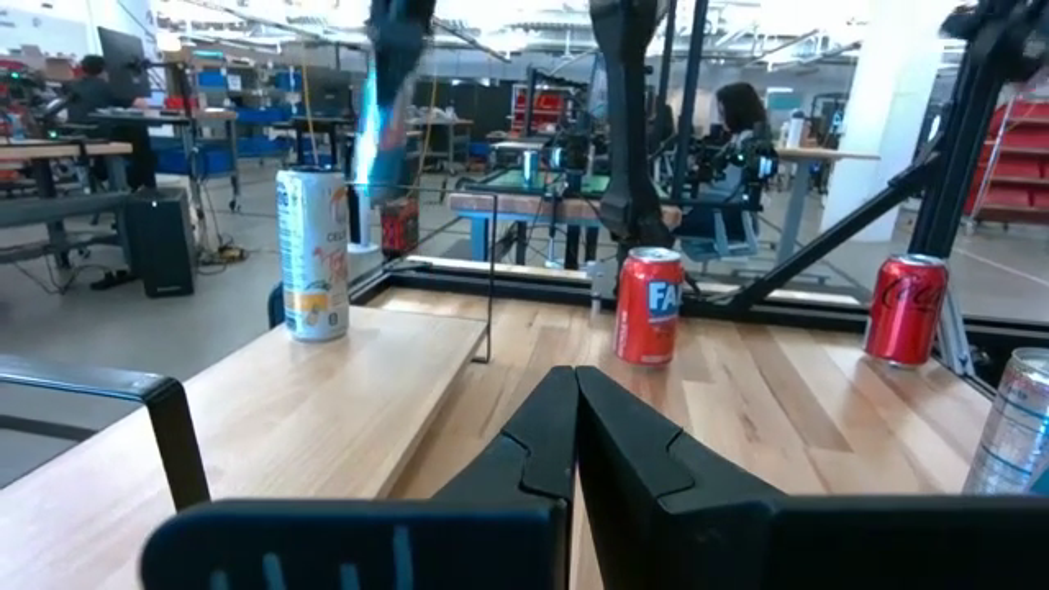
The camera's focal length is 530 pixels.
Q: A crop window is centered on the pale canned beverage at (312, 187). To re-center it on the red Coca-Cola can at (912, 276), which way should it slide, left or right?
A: Right.
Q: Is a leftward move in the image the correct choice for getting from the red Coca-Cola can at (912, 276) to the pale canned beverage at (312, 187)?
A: Yes.
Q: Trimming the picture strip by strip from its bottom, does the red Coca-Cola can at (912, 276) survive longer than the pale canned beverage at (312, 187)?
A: No.
